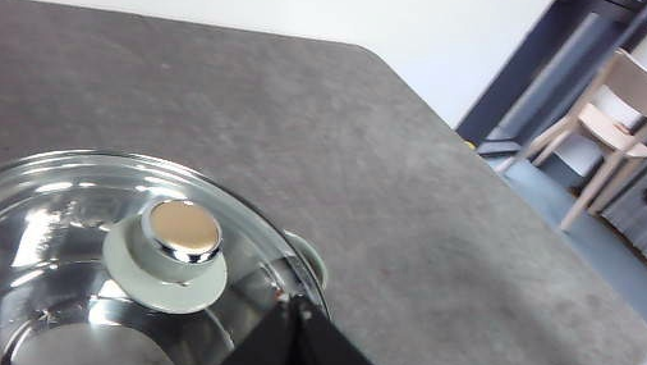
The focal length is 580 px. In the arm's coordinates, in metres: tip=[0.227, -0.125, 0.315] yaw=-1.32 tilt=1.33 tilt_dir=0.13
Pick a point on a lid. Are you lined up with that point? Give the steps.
Lid: at (31, 261)
Where the gripper would land, going straight down: below the image
Gap right in the image ~ -0.088 m
Gap up in the image ~ 0.193 m
Image right, in the arm's axes = (cos(yaw), sin(yaw)) = (cos(-1.32), sin(-1.32)) = (0.248, -0.969)
Image up, in the arm's axes = (-sin(yaw), cos(yaw)) = (0.969, 0.248)
Move = gap right * image right + gap up * image up = -0.088 * (0.248, -0.969) + 0.193 * (0.969, 0.248) = (0.165, 0.133) m
Target = tip + move = (0.227, -0.125) + (0.165, 0.133) = (0.392, 0.008) m
Length of the move = sqrt(0.165**2 + 0.133**2) = 0.212 m
Lined up (within 0.02 m)? 0.212 >= 0.02, so no
